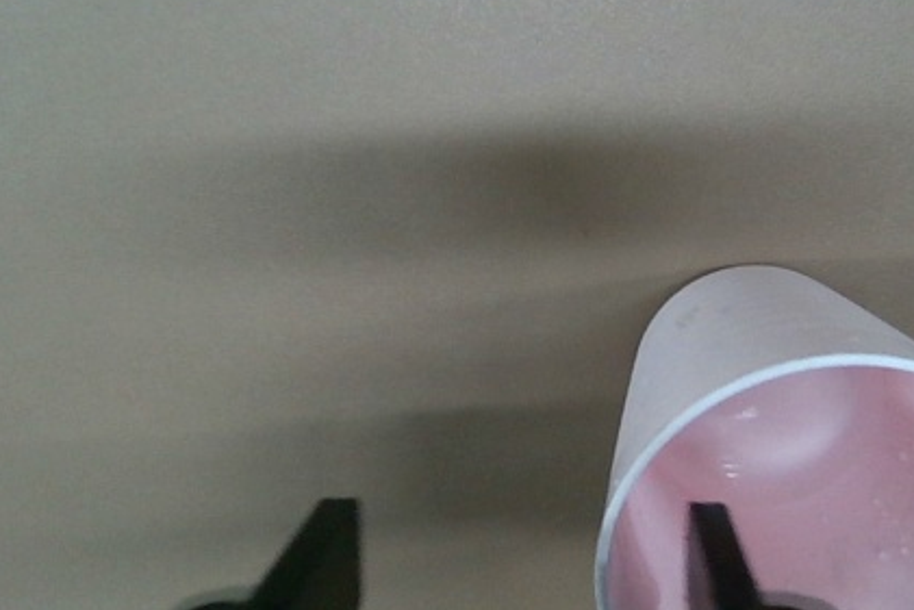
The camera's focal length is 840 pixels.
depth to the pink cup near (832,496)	19.7 cm
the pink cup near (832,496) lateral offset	right by 7.1 cm
